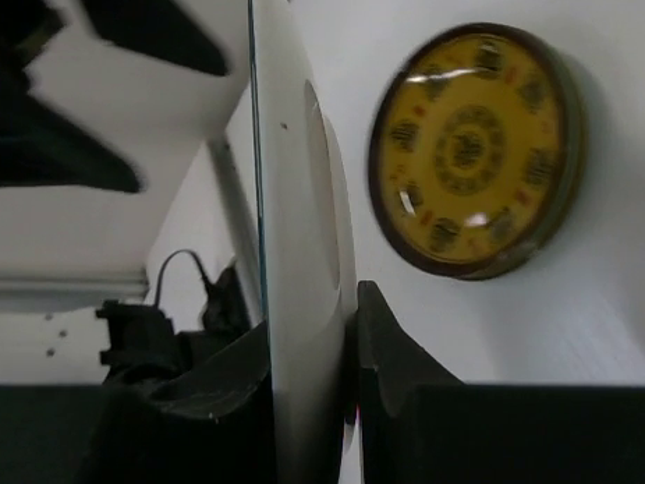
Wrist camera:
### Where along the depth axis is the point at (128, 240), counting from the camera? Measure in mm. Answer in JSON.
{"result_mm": 858}

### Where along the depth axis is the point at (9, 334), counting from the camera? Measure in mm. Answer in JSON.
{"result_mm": 450}

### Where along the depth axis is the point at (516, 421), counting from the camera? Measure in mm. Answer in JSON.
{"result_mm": 32}

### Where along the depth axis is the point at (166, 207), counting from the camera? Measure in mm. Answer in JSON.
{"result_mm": 822}

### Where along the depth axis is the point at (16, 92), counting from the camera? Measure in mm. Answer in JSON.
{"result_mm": 188}

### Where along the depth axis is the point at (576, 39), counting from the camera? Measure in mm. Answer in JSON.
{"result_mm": 291}

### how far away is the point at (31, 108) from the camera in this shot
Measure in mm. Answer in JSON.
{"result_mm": 190}

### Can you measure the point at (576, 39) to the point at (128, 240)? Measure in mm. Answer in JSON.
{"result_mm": 724}

